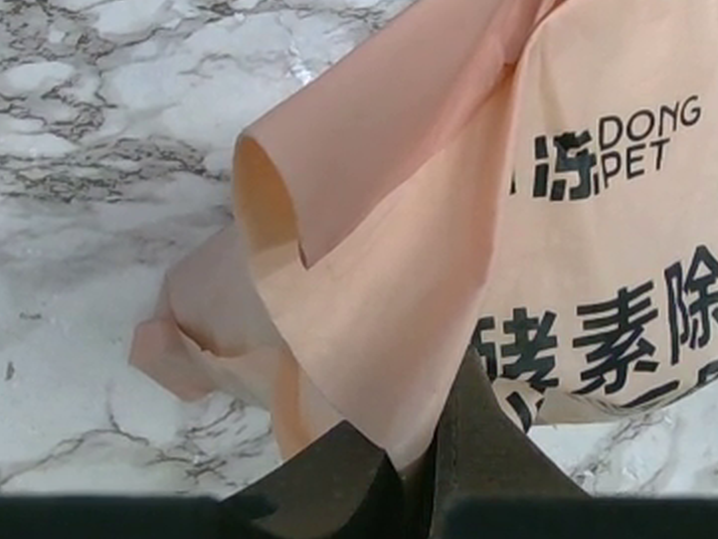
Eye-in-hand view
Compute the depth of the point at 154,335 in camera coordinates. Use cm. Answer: Roughly 29.4 centimeters
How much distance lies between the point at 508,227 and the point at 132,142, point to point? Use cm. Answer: Roughly 19.2 centimeters
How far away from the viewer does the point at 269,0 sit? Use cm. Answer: Roughly 30.4 centimeters
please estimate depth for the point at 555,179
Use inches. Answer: Roughly 5.5 inches
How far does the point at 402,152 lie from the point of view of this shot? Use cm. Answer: Roughly 12.4 centimeters
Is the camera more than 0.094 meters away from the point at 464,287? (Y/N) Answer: Y
